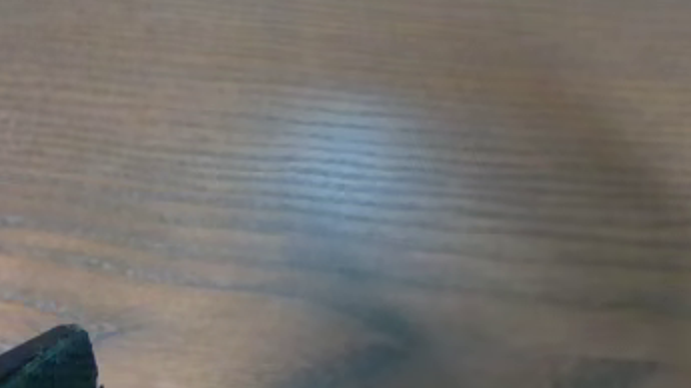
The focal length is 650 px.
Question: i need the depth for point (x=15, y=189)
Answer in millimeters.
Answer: 218 mm

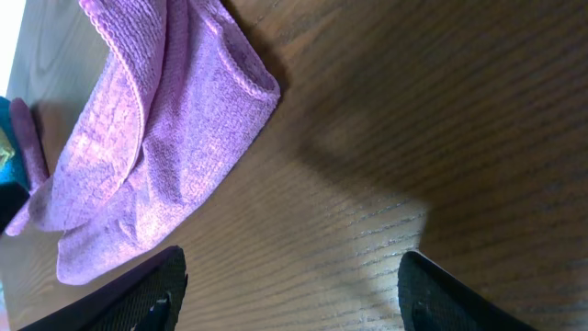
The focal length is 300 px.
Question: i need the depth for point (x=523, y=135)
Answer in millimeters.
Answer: 85 mm

